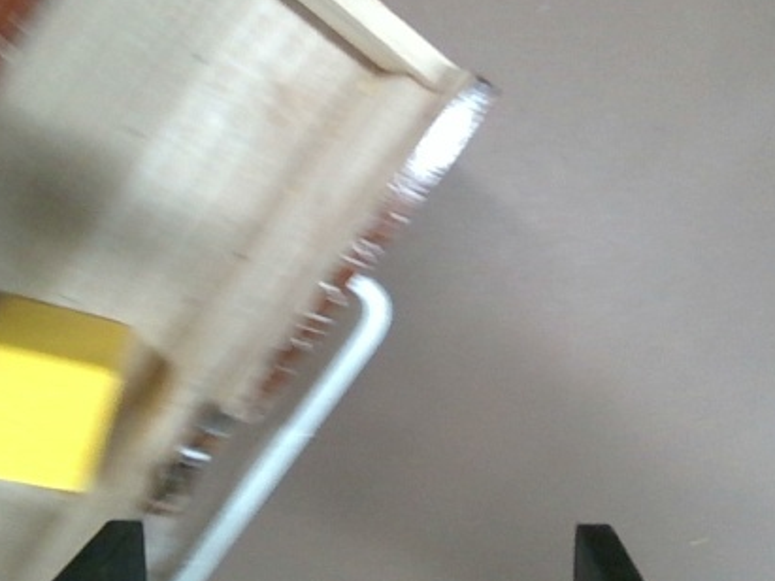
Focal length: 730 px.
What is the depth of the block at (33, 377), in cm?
26.0
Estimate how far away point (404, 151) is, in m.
0.25
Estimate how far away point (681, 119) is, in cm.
46.0
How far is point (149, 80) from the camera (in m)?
0.27
